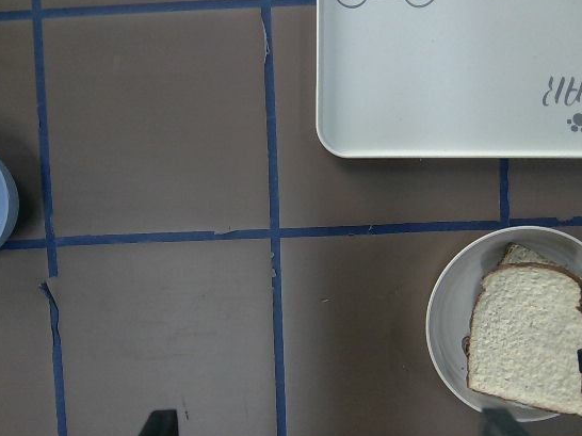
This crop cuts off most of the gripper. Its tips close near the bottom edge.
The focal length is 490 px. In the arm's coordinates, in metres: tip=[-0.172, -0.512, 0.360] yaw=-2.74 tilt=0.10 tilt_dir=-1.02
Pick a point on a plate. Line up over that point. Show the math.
Plate: at (455, 293)
Where the gripper would land: (306, 294)
Error right in the image ≈ 0.155 m
Error up in the image ≈ -0.002 m
Image right, in the arm's axes = (cos(yaw), sin(yaw)) = (cos(-2.74), sin(-2.74)) = (-0.920, -0.391)
Image up, in the arm's axes = (-sin(yaw), cos(yaw)) = (0.391, -0.920)
Move = error right × image right + error up × image up = 0.155 × (-0.920, -0.391) + (-0.002) × (0.391, -0.920) = (-0.143, -0.059) m
New position = tip + move = (-0.172, -0.512) + (-0.143, -0.059) = (-0.315, -0.571) m
Length of the move = √((-0.143)² + (-0.059)²) = 0.155 m
Already lined up (within 0.02 m)? 0.155 ≥ 0.02, so no
